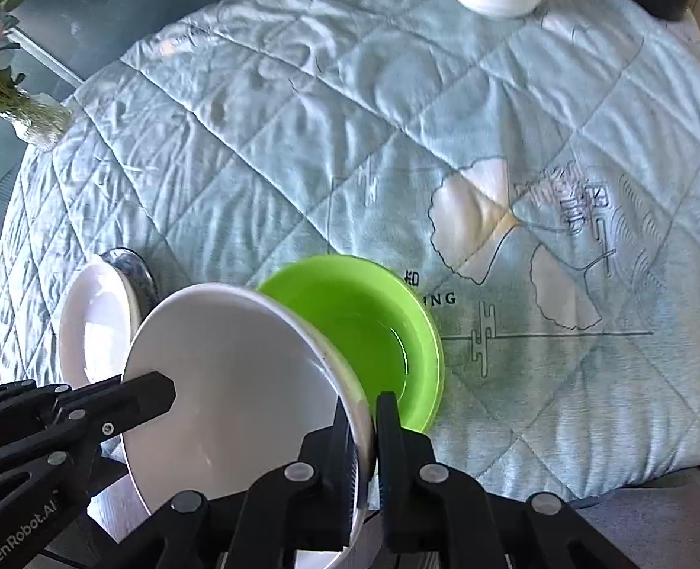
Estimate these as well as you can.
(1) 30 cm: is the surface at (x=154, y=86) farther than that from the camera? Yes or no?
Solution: Yes.
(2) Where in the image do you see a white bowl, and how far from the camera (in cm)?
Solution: (x=233, y=374), 15 cm
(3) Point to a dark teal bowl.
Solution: I can't spot any dark teal bowl.
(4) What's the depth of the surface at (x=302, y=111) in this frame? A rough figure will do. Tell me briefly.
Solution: The camera is separated from the surface at (x=302, y=111) by 30 cm.
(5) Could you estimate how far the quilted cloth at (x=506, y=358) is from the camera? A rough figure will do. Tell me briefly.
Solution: From the viewpoint of this photo, the quilted cloth at (x=506, y=358) is 21 cm away.
